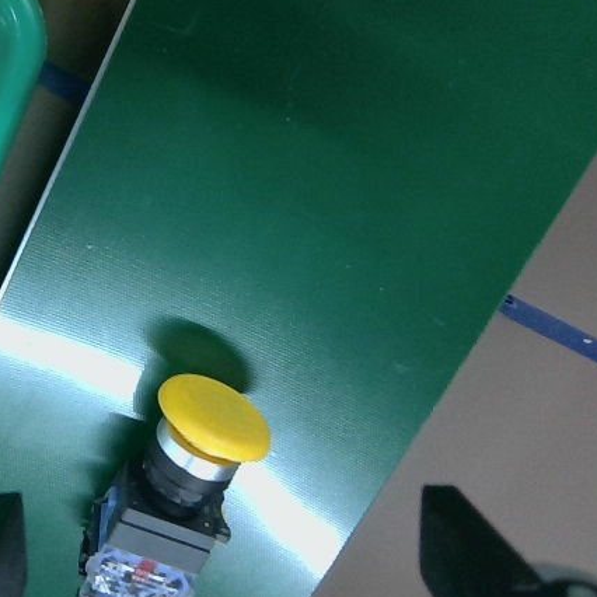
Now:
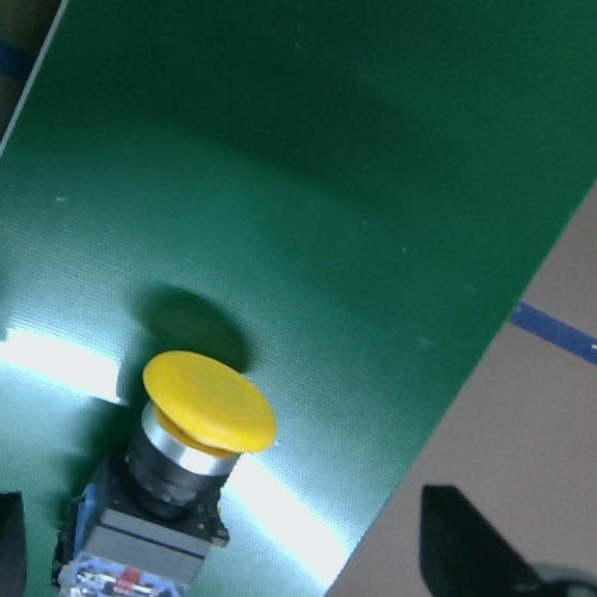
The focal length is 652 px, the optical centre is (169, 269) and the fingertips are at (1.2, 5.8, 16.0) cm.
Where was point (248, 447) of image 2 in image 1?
[247, 458]
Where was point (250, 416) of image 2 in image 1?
[248, 432]
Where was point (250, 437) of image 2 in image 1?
[248, 449]
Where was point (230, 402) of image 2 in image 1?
[231, 419]
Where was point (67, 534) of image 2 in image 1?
[92, 530]
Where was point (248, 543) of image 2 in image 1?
[250, 538]
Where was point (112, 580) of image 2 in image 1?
[131, 570]
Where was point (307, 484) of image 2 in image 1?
[303, 488]
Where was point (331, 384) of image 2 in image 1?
[320, 403]
